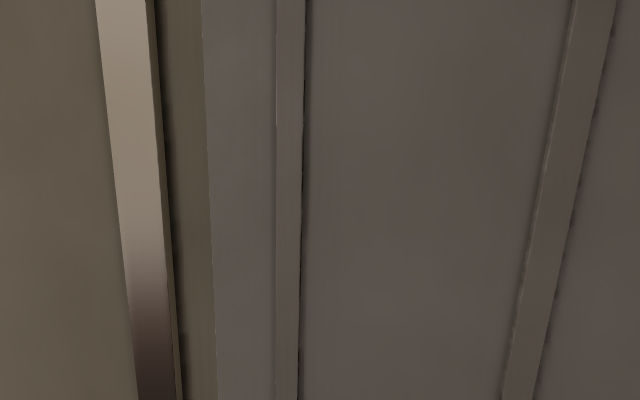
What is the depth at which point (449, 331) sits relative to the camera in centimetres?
31.7

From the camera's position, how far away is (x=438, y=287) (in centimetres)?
31.0

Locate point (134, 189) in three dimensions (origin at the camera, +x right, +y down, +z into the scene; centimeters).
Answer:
(-28.2, -1.6, 43.8)

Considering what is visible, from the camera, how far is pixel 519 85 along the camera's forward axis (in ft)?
0.86

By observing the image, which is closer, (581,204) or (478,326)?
(581,204)

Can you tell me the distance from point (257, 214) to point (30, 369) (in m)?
0.66

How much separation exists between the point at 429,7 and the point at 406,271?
0.848 feet

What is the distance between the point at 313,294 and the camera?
13.42 inches

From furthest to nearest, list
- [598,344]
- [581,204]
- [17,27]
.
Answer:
[17,27] > [598,344] > [581,204]

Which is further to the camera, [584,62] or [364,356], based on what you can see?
[364,356]

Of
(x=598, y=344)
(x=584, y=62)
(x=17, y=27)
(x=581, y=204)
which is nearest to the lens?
(x=584, y=62)

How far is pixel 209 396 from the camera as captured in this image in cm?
50.7

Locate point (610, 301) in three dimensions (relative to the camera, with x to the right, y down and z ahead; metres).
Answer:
(0.283, 0.099, 0.280)

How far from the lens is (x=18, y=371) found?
593 mm

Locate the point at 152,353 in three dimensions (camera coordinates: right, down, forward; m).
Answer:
(-0.287, 0.263, 0.494)

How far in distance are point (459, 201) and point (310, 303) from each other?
0.20m

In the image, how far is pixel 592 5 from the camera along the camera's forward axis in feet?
0.78

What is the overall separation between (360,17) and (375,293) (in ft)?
0.94

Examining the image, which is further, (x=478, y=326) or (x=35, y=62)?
(x=35, y=62)

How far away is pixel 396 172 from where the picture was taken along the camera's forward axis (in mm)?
296

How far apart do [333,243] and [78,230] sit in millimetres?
460

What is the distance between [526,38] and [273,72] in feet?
0.77

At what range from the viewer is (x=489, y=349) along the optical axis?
0.31 metres
